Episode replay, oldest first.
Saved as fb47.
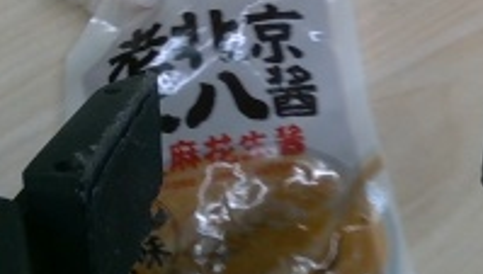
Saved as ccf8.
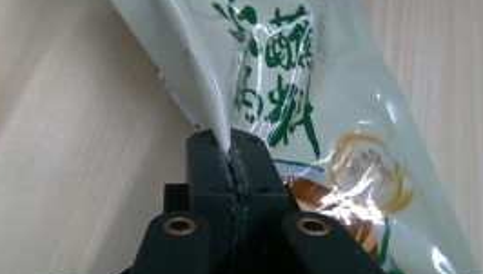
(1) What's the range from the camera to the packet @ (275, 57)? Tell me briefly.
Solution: Close to 0.114 m.
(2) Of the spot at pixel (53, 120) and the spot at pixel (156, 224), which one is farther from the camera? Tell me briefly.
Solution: The spot at pixel (53, 120).
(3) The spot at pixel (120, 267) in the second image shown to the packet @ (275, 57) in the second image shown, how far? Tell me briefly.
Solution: I get 0.076 m.
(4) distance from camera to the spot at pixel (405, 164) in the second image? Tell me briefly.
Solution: It's roughly 0.147 m from the lens.
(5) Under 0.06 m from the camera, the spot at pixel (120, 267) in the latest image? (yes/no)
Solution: No
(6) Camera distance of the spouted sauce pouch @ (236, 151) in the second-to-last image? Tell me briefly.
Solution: Somewhere near 0.149 m.
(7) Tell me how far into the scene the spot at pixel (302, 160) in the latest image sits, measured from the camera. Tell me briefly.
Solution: Estimated at 0.113 m.
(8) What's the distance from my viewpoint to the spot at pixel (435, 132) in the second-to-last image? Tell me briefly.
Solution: It's 0.162 m away.
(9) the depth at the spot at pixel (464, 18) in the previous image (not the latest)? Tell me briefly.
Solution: Its depth is about 0.171 m.
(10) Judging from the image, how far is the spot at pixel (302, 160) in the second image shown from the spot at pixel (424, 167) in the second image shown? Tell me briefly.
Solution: 0.061 m
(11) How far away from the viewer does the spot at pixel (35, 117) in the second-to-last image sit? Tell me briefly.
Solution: Roughly 0.170 m.
